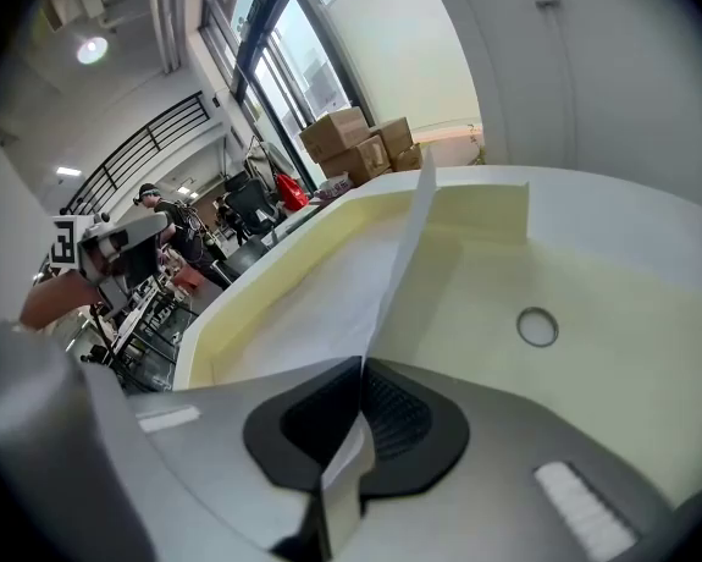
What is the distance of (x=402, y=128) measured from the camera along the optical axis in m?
0.827

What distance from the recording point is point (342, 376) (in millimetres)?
90

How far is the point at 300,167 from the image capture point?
2.452m

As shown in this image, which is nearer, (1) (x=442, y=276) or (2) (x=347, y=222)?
(1) (x=442, y=276)

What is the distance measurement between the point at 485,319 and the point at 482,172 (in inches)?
12.13

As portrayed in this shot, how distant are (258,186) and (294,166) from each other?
0.762 m

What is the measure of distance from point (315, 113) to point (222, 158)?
377.6 centimetres

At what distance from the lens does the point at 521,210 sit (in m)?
0.109

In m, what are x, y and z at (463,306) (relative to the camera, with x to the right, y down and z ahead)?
(0.083, 0.020, 0.124)

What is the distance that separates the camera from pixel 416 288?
0.498 ft

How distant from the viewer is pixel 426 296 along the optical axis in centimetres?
14.2

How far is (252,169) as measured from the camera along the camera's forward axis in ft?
7.381

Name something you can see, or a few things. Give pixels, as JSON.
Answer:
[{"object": "paper", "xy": [347, 288]}, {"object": "tray", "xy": [603, 302]}]

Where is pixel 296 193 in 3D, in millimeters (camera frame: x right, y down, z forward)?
(-803, -1242, 2443)

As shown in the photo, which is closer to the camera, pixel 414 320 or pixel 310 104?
pixel 414 320

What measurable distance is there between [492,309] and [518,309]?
0.019 metres

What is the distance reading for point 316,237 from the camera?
0.686 feet

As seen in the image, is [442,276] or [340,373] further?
[442,276]
